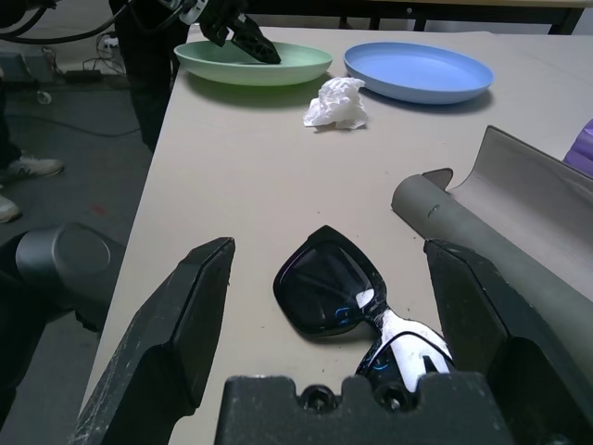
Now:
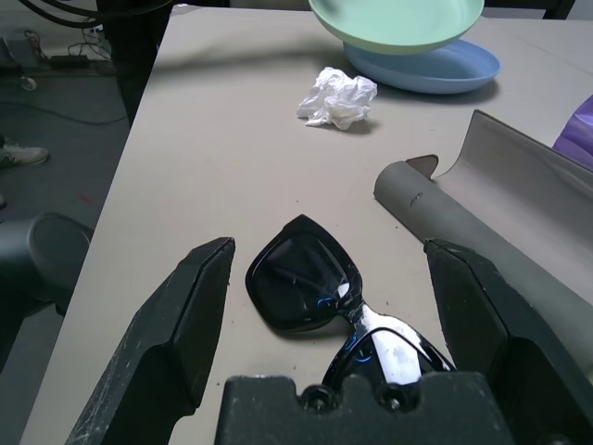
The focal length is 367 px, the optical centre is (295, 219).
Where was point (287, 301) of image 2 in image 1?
[314, 307]
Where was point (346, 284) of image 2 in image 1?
[371, 290]
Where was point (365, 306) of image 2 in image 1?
[390, 311]
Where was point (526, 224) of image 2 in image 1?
[540, 235]
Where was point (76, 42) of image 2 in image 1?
[90, 57]
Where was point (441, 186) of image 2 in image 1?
[456, 198]
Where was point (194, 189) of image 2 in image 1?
[219, 201]
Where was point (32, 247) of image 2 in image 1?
[56, 255]
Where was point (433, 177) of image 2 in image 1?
[448, 189]
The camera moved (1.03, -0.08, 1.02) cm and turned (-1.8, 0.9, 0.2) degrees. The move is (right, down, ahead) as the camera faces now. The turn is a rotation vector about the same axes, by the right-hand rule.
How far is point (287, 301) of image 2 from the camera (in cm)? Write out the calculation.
In image 1: (314, 307)
Lens distortion: small
Corrected for the turn = (314, 307) rotated by (1.8, -0.9, -0.2) degrees = (308, 295)
Disparity in x = 308 − 287 = 21 px
Pixels from centre = 308 − 295 = 13 px
Depth = (focal length × move right − pixels from centre × move ahead) ÷ disparity = (367 × 1.03 − 13 × 1.02) ÷ 21 = (378.01 − 13.26) ÷ 21 = 364.75 ÷ 21 = 17.4 cm
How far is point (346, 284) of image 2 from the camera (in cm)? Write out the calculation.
In image 1: (371, 290)
Lens distortion: small
Corrected for the turn = (371, 290) rotated by (1.8, -0.9, -0.2) degrees = (365, 278)
Disparity in x = 365 − 346 = 19 px
Pixels from centre = 365 − 295 = 70 px
Depth = (focal length × move right − pixels from centre × move ahead) ÷ disparity = (367 × 1.03 − 70 × 1.02) ÷ 19 = (378.01 − 71.4) ÷ 19 = 306.61 ÷ 19 = 16.1 cm
